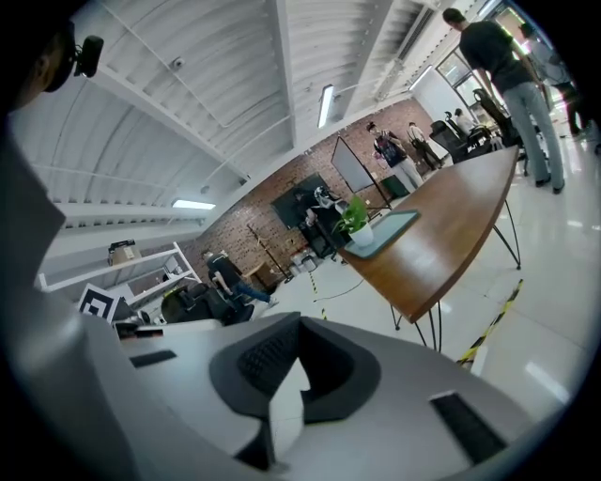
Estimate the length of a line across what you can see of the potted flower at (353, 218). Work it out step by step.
Actual size ≈ 14.5 cm
Edges: (343, 211), (371, 230)
Size in the image = √((371 - 343)² + (230 - 211)²) = 34 px
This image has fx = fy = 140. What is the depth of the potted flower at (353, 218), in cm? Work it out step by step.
Distance from the camera = focal length × actual size / size in the image = 140 × 14.5 / 34 = 59.7 cm
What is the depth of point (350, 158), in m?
2.03
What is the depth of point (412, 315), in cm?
21.1
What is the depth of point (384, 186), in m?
3.40
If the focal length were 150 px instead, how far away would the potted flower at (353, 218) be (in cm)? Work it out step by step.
Distance from the camera = focal length × actual size / size in the image = 150 × 14.5 / 34 = 64.0 cm
